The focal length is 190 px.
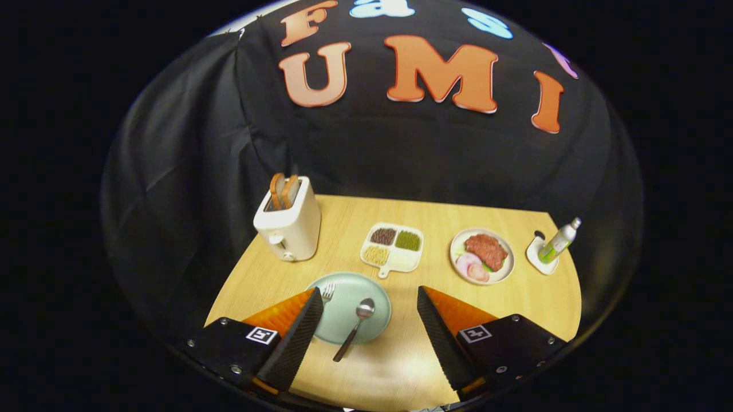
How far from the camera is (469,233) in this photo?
1.686 ft

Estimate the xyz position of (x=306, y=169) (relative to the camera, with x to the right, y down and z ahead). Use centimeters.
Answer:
(-30.3, -23.5, 81.1)

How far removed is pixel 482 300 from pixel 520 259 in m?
0.221

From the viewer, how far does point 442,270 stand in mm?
437

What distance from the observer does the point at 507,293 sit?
0.345 meters

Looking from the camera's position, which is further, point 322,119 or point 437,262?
point 322,119

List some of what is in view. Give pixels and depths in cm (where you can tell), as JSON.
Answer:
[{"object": "small white stand", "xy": [544, 266]}, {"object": "spoon", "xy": [356, 326], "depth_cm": 32.0}, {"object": "pale green plate", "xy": [343, 289], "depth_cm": 39.9}, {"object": "white toaster", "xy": [288, 226], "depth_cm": 38.3}]

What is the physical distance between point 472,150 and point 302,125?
652 mm

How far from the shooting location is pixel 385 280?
430 millimetres

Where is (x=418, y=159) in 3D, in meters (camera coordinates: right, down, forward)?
(0.170, -0.223, 0.643)

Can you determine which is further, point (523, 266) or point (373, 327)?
point (523, 266)

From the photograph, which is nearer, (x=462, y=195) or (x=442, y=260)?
(x=442, y=260)

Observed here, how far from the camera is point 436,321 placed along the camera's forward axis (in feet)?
0.296

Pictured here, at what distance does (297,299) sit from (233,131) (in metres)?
0.908

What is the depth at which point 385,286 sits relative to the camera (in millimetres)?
413

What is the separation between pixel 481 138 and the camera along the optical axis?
512mm

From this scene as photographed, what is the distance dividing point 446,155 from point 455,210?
0.229 meters

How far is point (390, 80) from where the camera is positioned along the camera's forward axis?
0.446 metres
